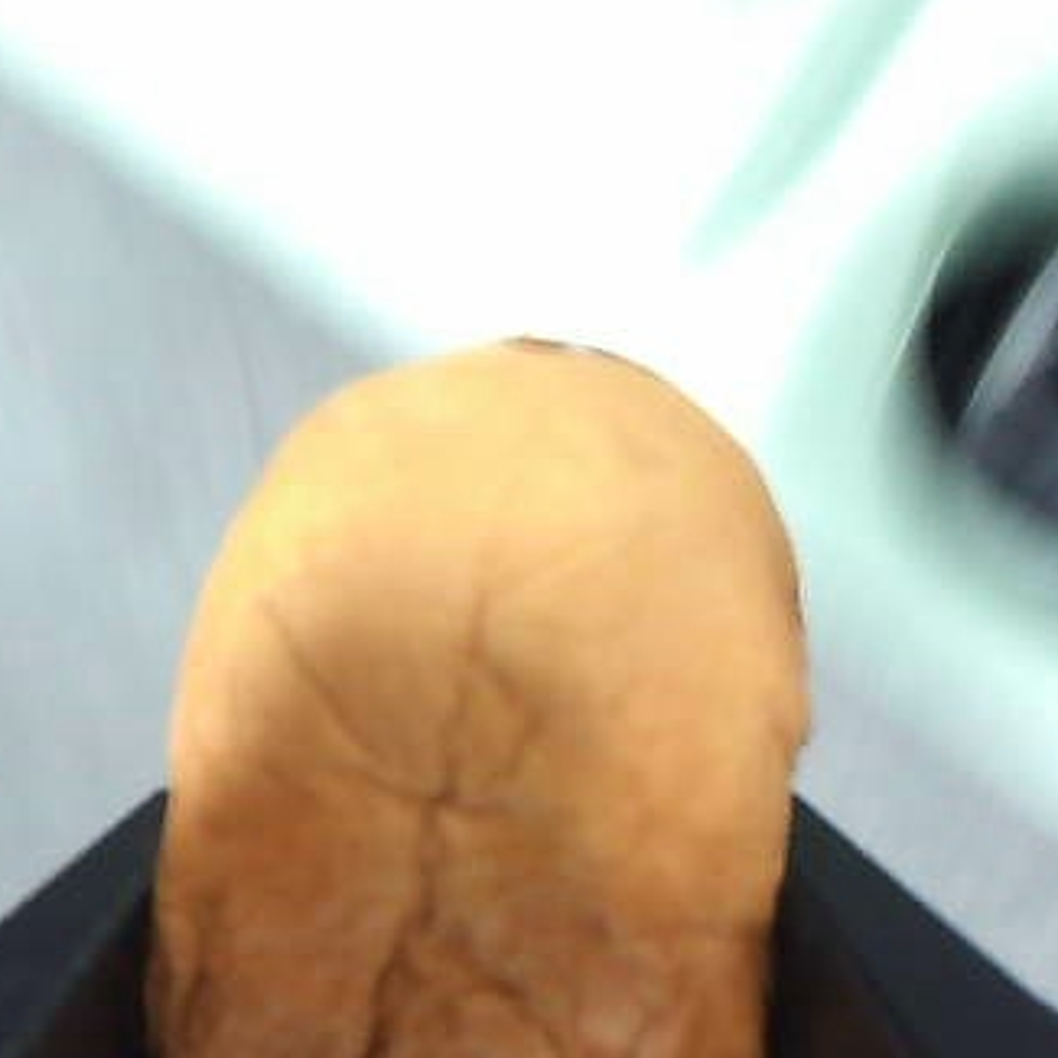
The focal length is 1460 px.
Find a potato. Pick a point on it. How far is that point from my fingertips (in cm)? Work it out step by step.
Where the fingertips would meet: at (458, 833), depth ≈ 12.3 cm
Potato: at (489, 711), depth ≈ 9.7 cm
Ahead = object depth - fingertip depth = 9.7 - 12.3 = -2.6 cm
Right of the fingertips ≈ 0.2 cm
Down from the fingertips ≈ -1.4 cm
Distance = sqrt(ahead^2 + right^2 + down^2) = sqrt((-2.6)^2 + 0.2^2 + (-1.4)^2) = 3.0 cm
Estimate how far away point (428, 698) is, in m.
0.097
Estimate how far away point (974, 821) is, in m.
0.261
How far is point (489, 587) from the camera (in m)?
0.097
